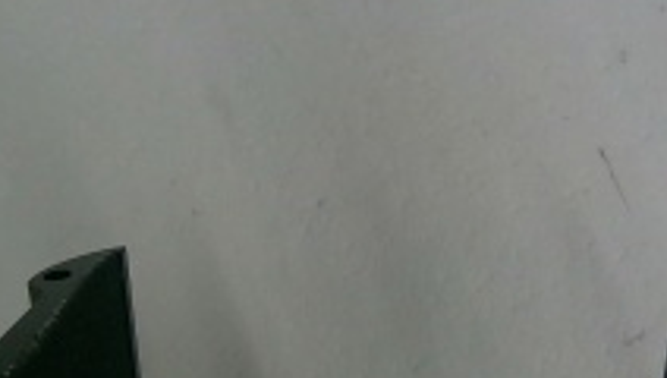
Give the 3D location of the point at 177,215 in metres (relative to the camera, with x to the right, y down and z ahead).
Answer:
(-0.034, 0.006, 0.150)

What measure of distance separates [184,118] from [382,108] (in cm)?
4.6

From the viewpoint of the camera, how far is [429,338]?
0.151 meters

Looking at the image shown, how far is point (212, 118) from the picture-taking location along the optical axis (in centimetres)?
15.7

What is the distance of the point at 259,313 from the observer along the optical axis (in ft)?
0.481

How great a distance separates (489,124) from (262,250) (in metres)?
0.063

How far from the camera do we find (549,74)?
0.173 metres

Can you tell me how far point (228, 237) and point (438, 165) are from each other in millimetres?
52

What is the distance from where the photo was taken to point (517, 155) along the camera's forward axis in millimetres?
166

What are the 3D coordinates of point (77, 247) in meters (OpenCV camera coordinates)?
(-0.055, 0.012, 0.144)

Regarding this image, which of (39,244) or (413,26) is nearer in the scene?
(39,244)

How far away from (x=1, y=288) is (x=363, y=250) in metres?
0.077

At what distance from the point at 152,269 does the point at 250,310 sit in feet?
0.074

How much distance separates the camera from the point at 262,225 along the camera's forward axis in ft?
0.499

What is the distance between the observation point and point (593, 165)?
169mm

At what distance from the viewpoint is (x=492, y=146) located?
0.544 ft

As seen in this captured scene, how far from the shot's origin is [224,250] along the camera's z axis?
0.490 feet

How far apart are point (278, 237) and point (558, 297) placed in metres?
0.067

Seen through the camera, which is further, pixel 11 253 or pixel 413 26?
pixel 413 26

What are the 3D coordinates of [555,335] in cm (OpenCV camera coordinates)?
(5.1, 3.4, 15.6)

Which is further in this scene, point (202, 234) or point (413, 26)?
point (413, 26)
